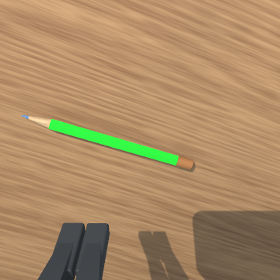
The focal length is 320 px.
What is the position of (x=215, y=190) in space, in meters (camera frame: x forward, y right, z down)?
(0.225, 0.053, 0.035)

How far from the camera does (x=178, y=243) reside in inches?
9.95

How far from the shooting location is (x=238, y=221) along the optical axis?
23.9 cm

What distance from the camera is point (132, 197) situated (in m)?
0.232

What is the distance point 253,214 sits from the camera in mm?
235

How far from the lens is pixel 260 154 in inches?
8.23

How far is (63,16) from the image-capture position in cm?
17.3

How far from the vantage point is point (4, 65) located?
189mm

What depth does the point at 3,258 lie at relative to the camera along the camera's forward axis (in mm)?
269

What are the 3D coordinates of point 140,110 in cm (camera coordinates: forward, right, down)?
(19.8, 0.0, -1.8)
